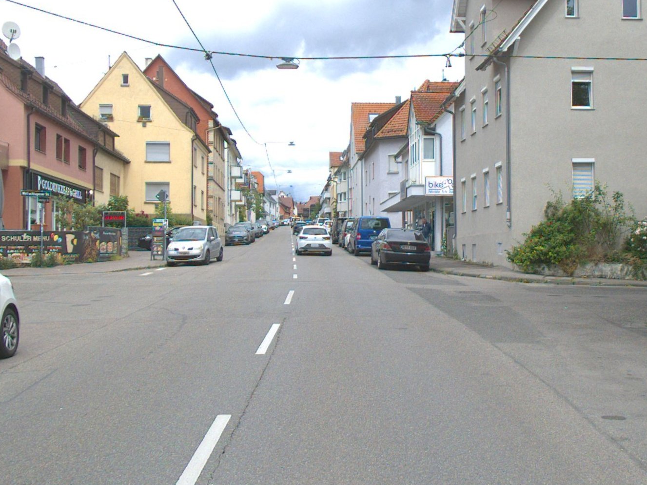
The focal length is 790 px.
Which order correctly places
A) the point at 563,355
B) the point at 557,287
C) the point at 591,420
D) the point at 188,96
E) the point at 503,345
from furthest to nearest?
the point at 188,96 → the point at 557,287 → the point at 503,345 → the point at 563,355 → the point at 591,420

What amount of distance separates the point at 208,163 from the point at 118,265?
44564 millimetres

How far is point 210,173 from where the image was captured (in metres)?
75.8

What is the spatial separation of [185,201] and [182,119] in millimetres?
6808

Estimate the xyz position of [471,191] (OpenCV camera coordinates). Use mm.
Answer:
(6128, -2002, 32299)

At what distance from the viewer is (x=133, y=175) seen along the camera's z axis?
59.6 meters

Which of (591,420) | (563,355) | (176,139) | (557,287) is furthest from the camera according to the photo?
(176,139)

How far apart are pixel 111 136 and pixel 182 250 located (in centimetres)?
2613

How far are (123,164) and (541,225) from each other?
1585 inches

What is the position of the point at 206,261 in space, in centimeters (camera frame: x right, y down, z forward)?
(-480, 71, 3271)

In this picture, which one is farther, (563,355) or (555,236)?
(555,236)

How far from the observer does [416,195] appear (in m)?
41.7

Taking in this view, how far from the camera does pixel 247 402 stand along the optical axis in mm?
6974

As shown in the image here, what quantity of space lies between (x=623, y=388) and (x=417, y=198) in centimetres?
3561

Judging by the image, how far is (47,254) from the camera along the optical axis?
31.0 metres

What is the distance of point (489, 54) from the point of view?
2896cm

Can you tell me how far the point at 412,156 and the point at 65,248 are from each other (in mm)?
20071

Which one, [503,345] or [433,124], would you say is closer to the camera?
[503,345]

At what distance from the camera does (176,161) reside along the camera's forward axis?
59.7 m

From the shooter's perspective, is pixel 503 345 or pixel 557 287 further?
pixel 557 287

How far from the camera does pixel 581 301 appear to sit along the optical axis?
16840 millimetres

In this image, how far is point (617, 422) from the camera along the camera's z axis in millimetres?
6302

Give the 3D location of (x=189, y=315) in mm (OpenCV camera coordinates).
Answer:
(-2413, 1249, 14462)
